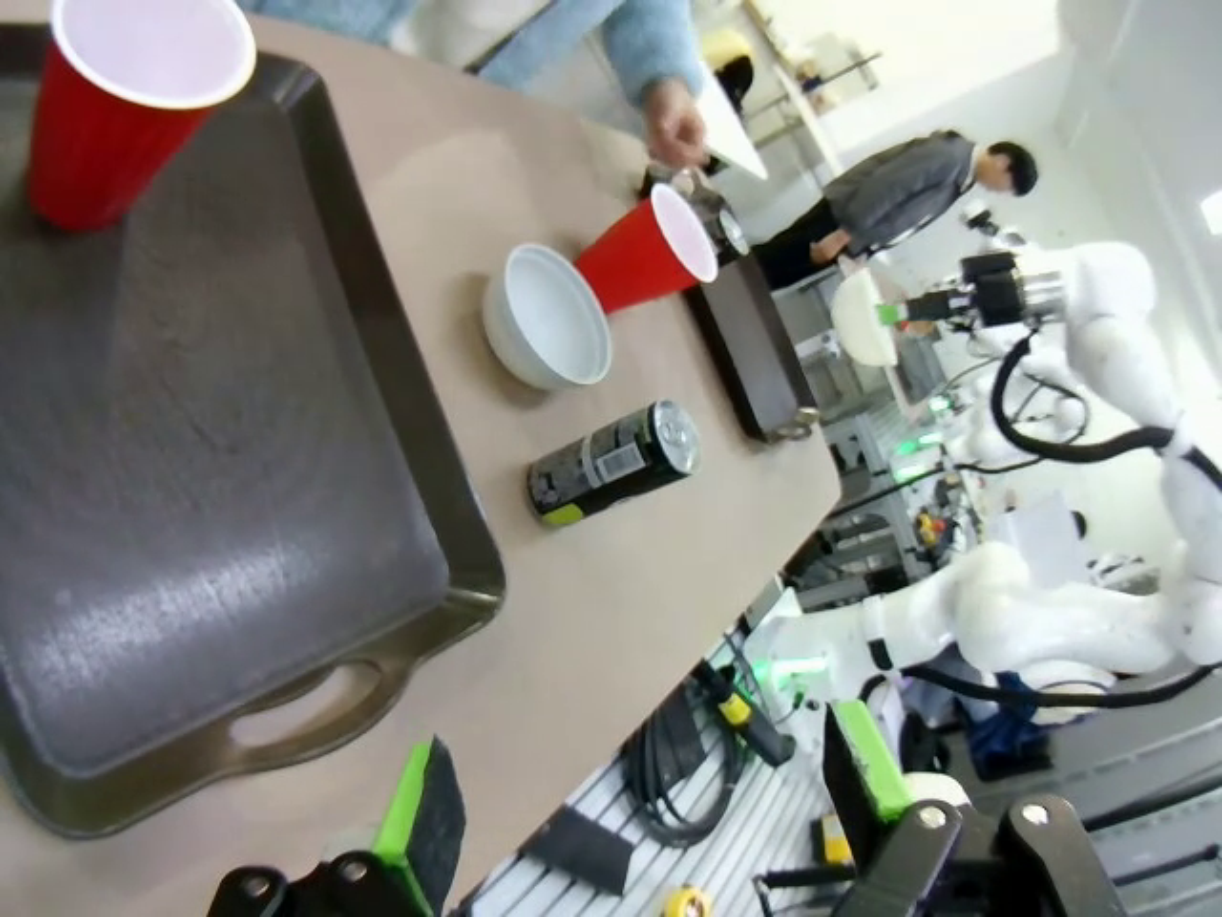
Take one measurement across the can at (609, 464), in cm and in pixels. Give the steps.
Real span ≈ 12.3 cm
Opposite edges: (530, 497), (695, 430)
Span in the image = √((695 - 530)² + (497 - 430)²) = 178 px
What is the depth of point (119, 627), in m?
0.238
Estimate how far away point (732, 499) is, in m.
0.779
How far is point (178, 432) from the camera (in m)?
0.290
